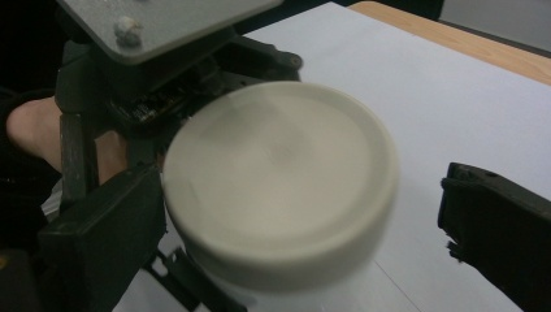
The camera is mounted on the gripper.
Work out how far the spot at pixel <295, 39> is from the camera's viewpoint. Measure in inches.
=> 18.3
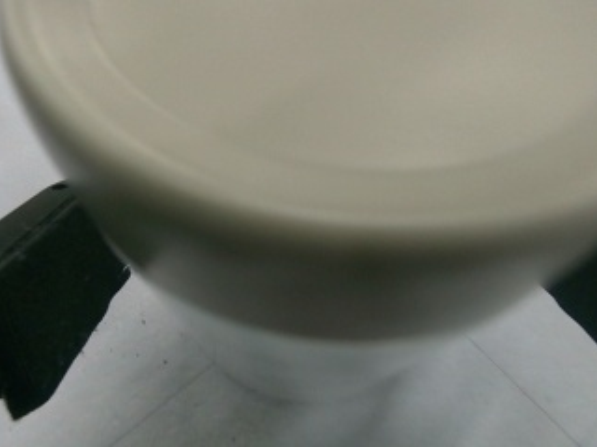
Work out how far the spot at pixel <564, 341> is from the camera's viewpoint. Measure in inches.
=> 5.4
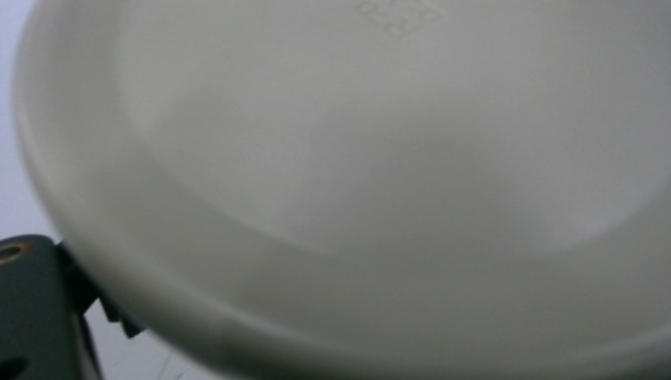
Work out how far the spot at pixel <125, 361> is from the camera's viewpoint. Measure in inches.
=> 6.3
